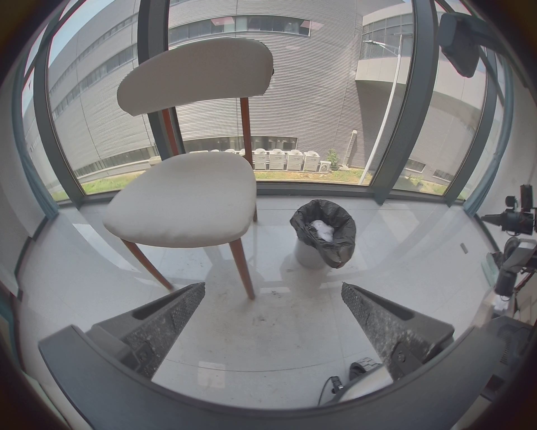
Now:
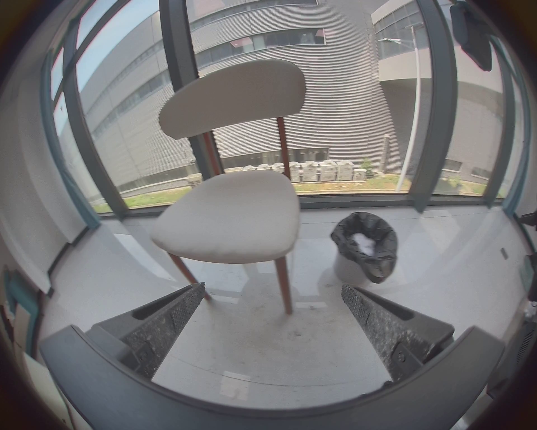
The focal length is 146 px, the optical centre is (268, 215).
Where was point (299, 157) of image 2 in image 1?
[267, 144]
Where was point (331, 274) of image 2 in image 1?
[292, 260]
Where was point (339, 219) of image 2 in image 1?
[300, 206]
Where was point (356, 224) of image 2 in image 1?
[315, 211]
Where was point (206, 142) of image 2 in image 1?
[166, 119]
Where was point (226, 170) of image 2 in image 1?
[190, 152]
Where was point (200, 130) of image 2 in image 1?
[160, 106]
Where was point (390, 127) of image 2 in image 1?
[359, 124]
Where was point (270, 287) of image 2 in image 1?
[231, 274]
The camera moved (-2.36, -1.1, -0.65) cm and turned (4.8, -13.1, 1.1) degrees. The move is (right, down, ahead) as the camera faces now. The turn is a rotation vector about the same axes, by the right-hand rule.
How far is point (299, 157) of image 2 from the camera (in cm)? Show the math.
In image 1: (267, 144)
Lens distortion: small
Without the rotation = (267, 144) rotated by (-4.8, 13.1, -1.1) degrees = (299, 157)
Disparity in x = 299 - 299 = 0 px, too small to triangulate
Depth by eye ≈ 85.8 cm
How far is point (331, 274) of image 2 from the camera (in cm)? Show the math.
In image 1: (292, 260)
Lens distortion: too large to triangulate
Depth by eye ≈ 61.0 cm
